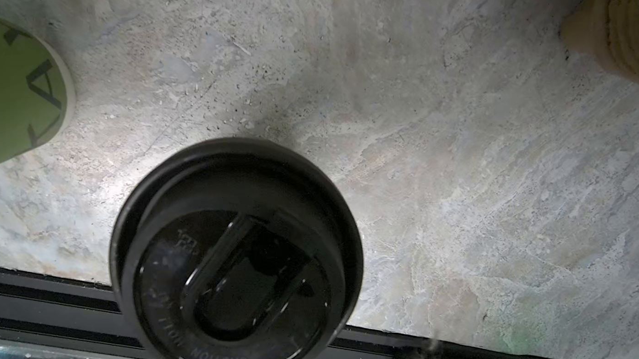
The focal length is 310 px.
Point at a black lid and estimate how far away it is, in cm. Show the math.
Pixel: (236, 255)
Opposite edges: (147, 345), (325, 176)
Apparent size = √((325 - 147)² + (345 - 176)²) = 245 px
Real size ≈ 7.7 cm
Depth = focal length × real size / apparent size = 310 × 7.7 / 245 = 9.7 cm
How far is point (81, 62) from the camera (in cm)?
18.4
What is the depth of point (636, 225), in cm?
23.7
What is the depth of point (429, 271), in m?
0.241
